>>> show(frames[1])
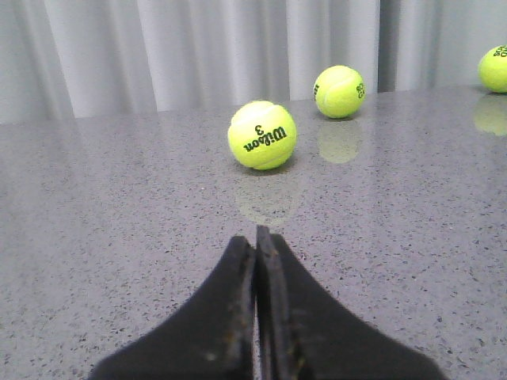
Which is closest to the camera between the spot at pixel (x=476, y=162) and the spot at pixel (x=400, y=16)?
The spot at pixel (x=476, y=162).
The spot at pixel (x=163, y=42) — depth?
63.2 cm.
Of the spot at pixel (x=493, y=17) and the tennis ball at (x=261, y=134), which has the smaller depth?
The tennis ball at (x=261, y=134).
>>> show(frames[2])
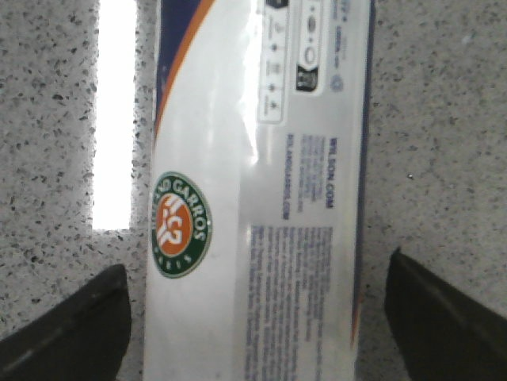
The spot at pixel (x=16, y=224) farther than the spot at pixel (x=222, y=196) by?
6.1 cm.
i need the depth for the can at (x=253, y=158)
10.1 cm.
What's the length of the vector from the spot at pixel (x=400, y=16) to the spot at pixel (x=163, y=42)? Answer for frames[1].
37.8 cm.
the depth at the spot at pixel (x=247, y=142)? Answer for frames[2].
10.0 cm.
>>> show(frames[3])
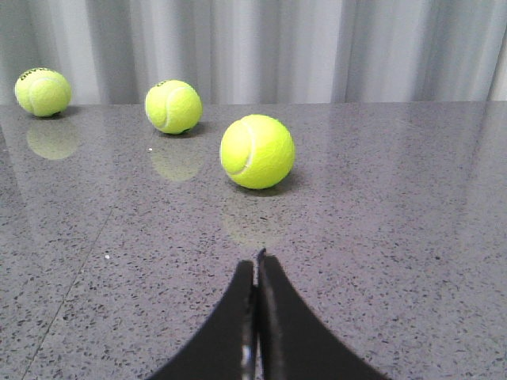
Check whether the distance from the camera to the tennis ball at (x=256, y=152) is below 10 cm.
No.
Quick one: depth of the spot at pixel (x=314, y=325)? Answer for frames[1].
6.9 cm.
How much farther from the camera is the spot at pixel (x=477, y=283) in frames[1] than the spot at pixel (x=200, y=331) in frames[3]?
14.2 cm.
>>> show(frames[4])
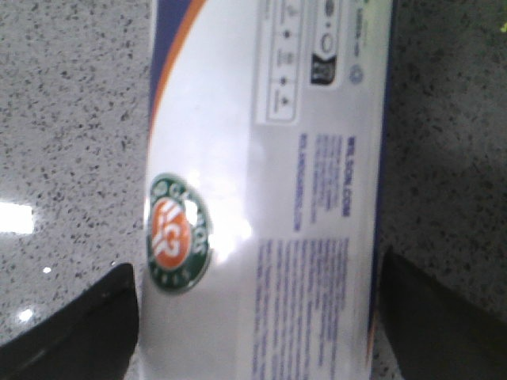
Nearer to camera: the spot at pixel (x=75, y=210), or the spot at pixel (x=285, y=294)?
The spot at pixel (x=285, y=294).
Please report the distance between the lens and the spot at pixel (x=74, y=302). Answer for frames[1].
23.9 cm.
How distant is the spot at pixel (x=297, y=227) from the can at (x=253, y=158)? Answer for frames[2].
2.2 cm.
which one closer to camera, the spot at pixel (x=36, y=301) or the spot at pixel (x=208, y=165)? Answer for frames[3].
The spot at pixel (x=36, y=301).
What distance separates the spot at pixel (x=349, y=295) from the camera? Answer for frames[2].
11.2 cm.
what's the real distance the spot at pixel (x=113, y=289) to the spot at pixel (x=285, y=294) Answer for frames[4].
4.2 cm.
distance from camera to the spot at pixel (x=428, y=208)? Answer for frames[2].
18.9 cm.
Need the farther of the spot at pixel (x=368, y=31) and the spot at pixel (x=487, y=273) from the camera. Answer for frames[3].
The spot at pixel (x=368, y=31).
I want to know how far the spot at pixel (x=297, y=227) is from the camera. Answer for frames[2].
10.4 cm.
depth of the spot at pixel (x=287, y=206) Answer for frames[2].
10.3 cm.
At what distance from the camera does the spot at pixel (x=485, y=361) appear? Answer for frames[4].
6.6 cm.
